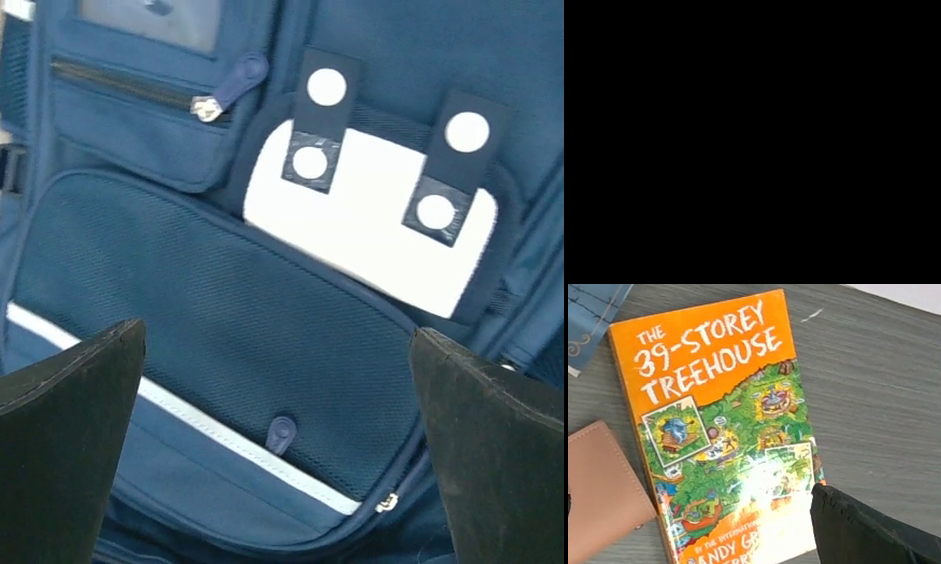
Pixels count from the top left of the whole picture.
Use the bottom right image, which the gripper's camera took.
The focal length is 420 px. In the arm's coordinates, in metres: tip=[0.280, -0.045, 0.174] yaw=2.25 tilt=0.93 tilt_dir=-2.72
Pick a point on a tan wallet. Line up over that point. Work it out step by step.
Tan wallet: at (584, 499)
Where the gripper would land: (622, 467)
Gap right in the image ≈ -0.025 m
Gap up in the image ≈ -0.021 m
Image right, in the arm's axes = (cos(yaw), sin(yaw)) = (cos(2.25), sin(2.25)) = (-0.628, 0.778)
Image up, in the arm's axes = (-sin(yaw), cos(yaw)) = (-0.778, -0.628)
Move = gap right × image right + gap up × image up = -0.025 × (-0.628, 0.778) + (-0.021) × (-0.778, -0.628) = (0.032, -0.006) m
New position = tip + move = (0.280, -0.045) + (0.032, -0.006) = (0.312, -0.051) m
Length of the move = √(0.032² + (-0.006)²) = 0.033 m
Lined up before moving (within 0.02 m)? 0.033 ≥ 0.02, so no
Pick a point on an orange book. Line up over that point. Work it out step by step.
Orange book: at (718, 435)
Where the gripper would land: (622, 467)
Gap right in the image ≈ 0.068 m
Gap up in the image ≈ 0.022 m
Image right, in the arm's axes = (cos(yaw), sin(yaw)) = (cos(2.25), sin(2.25)) = (-0.628, 0.778)
Image up, in the arm's axes = (-sin(yaw), cos(yaw)) = (-0.778, -0.628)
Move = gap right × image right + gap up × image up = 0.068 × (-0.628, 0.778) + 0.022 × (-0.778, -0.628) = (-0.060, 0.039) m
New position = tip + move = (0.280, -0.045) + (-0.060, 0.039) = (0.220, -0.006) m
Length of the move = √((-0.060)² + 0.039²) = 0.072 m
Lined up before moving (within 0.02 m)? 0.072 ≥ 0.02, so no
